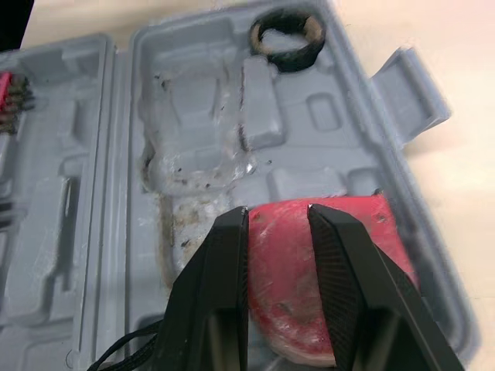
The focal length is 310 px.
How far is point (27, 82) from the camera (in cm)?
18.9
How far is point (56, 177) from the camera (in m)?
0.143
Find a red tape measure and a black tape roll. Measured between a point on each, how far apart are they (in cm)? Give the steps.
Red tape measure: pixel (285, 267), depth ~ 9.7 cm
Black tape roll: pixel (316, 39), depth ~ 17.3 cm
Offset across the image ~ 11.2 cm
Depth offset = 17.3 - 9.7 = 7.6 cm
Total distance = sqrt(offset across the image**2 + depth offset**2) = sqrt(11.2**2 + 7.6**2) = 13.5 cm
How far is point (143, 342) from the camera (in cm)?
11.0
